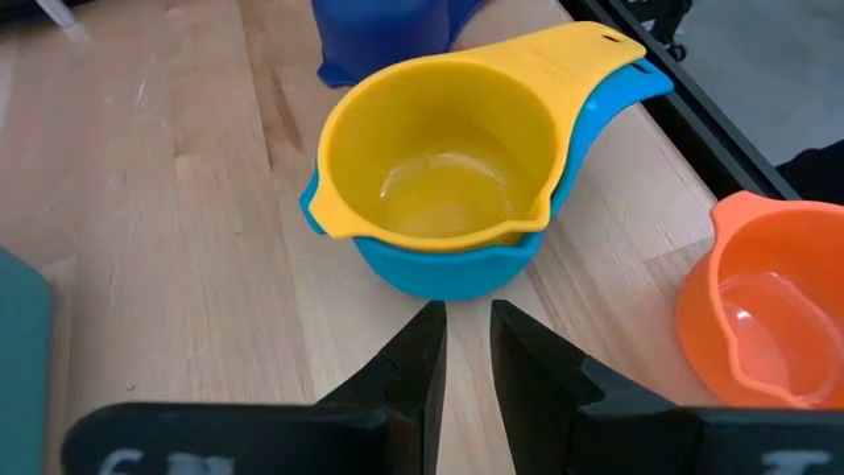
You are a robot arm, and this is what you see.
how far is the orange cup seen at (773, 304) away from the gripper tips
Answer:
128 millimeters.
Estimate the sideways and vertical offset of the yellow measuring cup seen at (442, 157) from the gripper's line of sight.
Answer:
Slide 3 millimeters to the left and 26 millimeters up.
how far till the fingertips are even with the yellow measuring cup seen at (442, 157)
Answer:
92 millimeters in the pointing direction.
